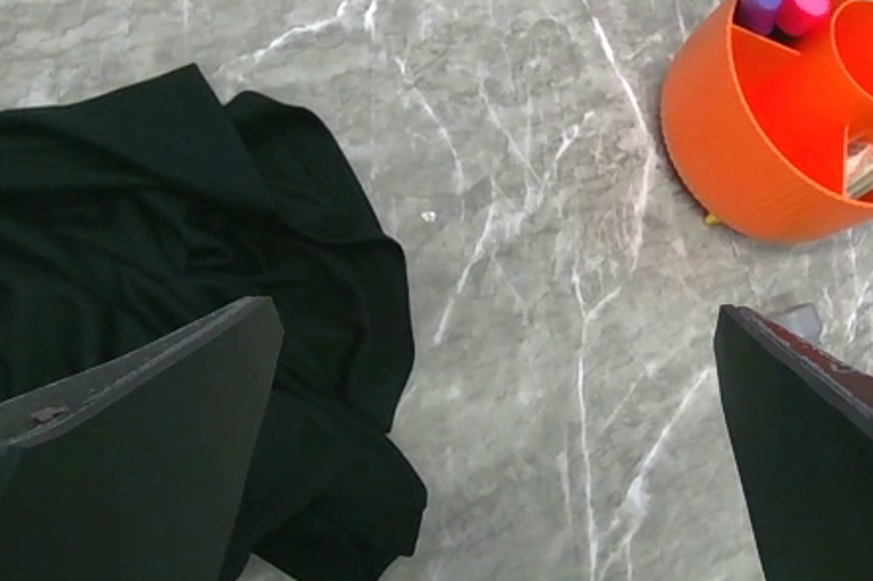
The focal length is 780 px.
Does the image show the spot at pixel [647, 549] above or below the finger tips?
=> below
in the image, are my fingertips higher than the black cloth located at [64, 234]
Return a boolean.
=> false
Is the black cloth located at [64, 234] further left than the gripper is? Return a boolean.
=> true
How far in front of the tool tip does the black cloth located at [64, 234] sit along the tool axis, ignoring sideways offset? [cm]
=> 11.7 centimeters
